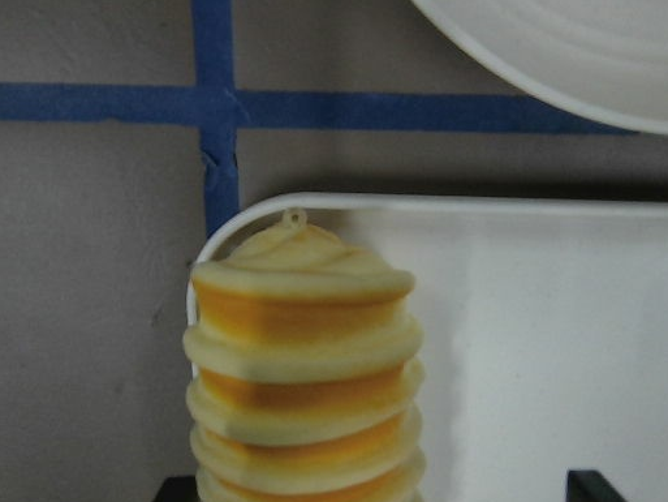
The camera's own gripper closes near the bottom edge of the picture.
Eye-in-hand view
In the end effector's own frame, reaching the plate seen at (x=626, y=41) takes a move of 60 mm right, 114 mm up and 1 mm forward.
